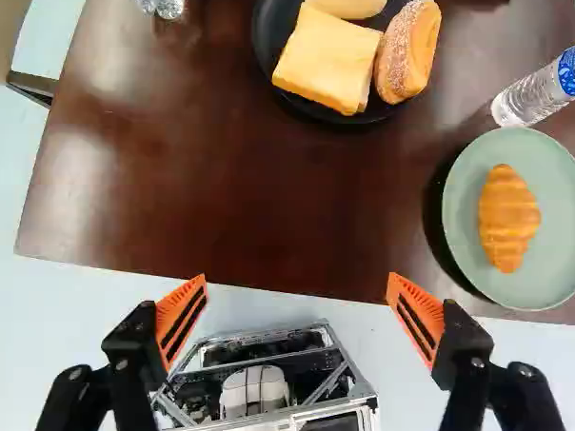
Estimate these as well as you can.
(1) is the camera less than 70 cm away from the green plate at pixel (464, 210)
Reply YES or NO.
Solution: YES
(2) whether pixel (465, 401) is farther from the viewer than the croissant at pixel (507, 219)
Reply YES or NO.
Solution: NO
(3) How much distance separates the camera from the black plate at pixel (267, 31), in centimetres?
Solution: 31.6 cm
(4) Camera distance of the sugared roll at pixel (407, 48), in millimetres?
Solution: 268 mm
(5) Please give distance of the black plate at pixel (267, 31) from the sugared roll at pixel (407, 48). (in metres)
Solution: 0.185 m
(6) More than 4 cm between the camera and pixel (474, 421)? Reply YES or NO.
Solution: YES
